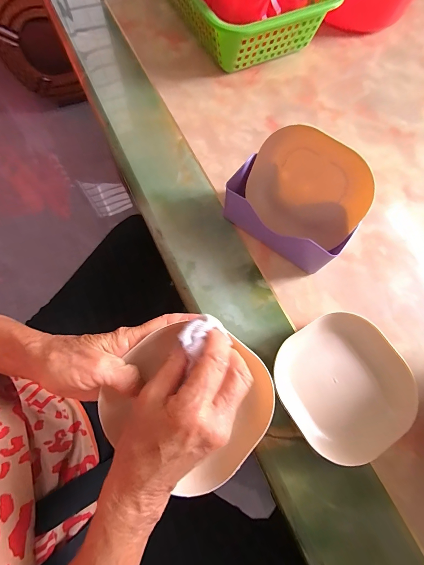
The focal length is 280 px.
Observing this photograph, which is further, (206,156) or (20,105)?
(20,105)

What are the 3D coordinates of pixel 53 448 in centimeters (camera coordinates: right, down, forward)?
(-17.4, 18.2, 30.5)

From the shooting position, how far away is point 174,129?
41.3 cm

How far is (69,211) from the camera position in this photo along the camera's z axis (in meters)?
1.259

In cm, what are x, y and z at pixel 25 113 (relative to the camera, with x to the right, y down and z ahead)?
(-71.6, -65.1, 106.9)

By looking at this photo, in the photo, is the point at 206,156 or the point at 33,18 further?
the point at 33,18

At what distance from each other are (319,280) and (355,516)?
0.237 m

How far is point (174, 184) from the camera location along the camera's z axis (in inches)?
15.04

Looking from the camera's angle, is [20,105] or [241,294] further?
[20,105]

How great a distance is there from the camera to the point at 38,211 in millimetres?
1241

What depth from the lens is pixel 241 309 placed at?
33.2cm

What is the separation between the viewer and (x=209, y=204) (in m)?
0.377

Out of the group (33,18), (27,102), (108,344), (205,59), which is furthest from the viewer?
(27,102)

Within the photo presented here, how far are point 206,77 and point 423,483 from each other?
607 mm

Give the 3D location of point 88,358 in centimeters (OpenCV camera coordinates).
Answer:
(-9.8, 6.0, 22.1)

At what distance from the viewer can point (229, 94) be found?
0.447 m

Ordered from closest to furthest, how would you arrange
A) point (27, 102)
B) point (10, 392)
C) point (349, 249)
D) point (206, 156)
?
point (10, 392) → point (349, 249) → point (206, 156) → point (27, 102)

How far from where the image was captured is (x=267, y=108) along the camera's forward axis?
440 millimetres

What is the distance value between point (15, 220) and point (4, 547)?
53.28 inches

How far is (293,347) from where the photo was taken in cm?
29.0

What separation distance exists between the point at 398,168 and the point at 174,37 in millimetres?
431

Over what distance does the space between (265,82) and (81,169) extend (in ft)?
3.234

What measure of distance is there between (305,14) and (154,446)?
1.877 feet
